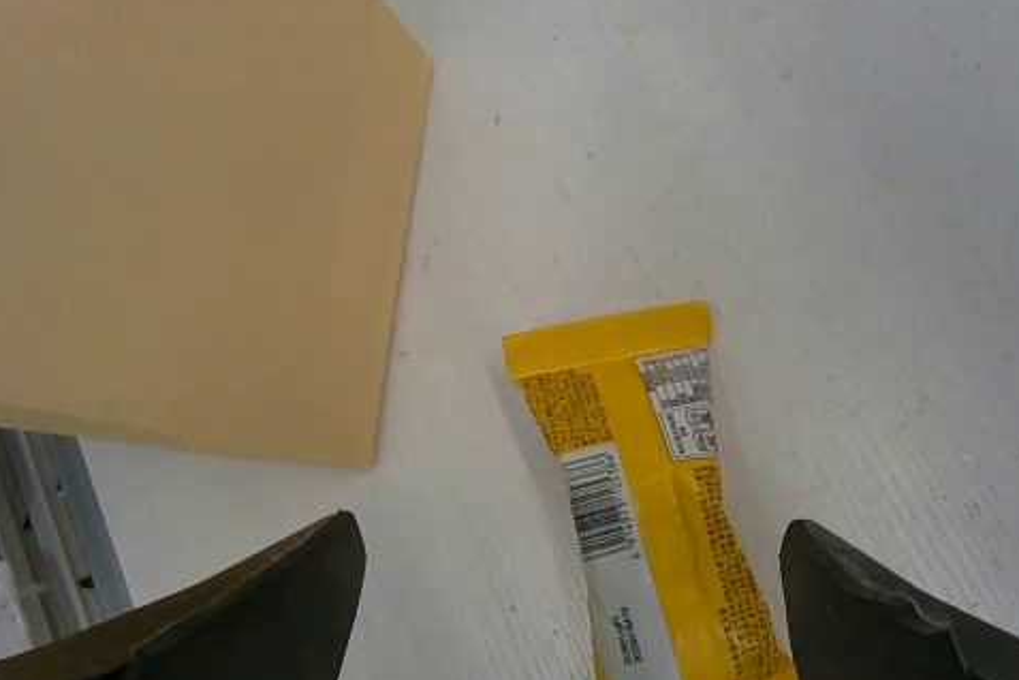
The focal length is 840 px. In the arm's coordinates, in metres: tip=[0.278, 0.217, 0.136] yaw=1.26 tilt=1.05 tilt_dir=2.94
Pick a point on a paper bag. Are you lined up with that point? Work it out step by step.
Paper bag: at (174, 107)
Where the gripper would land if lowered vertically: (646, 553)
Gap right in the picture ≈ -0.090 m
Gap up in the picture ≈ 0.095 m
Picture right, in the arm's axes = (cos(yaw), sin(yaw)) = (cos(1.26), sin(1.26)) = (0.306, 0.952)
Picture up, in the arm's axes = (-sin(yaw), cos(yaw)) = (-0.952, 0.306)
Move = gap right * picture right + gap up * picture up = -0.090 * (0.306, 0.952) + 0.095 * (-0.952, 0.306) = (-0.118, -0.057) m
New position = tip + move = (0.278, 0.217) + (-0.118, -0.057) = (0.160, 0.160) m
Length of the move = sqrt((-0.118)^2 + (-0.057)^2) = 0.131 m
Lined up (within 0.02 m)? 0.131 >= 0.02, so no
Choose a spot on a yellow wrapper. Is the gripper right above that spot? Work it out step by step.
Yellow wrapper: at (693, 663)
Where the gripper would land if lowered vertically: (646, 553)
Gap right in the picture ≈ 0.013 m
Gap up in the picture ≈ -0.031 m
Picture right, in the arm's axes = (cos(yaw), sin(yaw)) = (cos(1.26), sin(1.26)) = (0.306, 0.952)
Picture up, in the arm's axes = (-sin(yaw), cos(yaw)) = (-0.952, 0.306)
Move = gap right * picture right + gap up * picture up = 0.013 * (0.306, 0.952) + (-0.031) * (-0.952, 0.306) = (0.033, 0.003) m
New position = tip + move = (0.278, 0.217) + (0.033, 0.003) = (0.311, 0.220) m
Length of the move = sqrt(0.033^2 + 0.003^2) = 0.033 m
Lined up (within 0.02 m)? 0.033 >= 0.02, so no
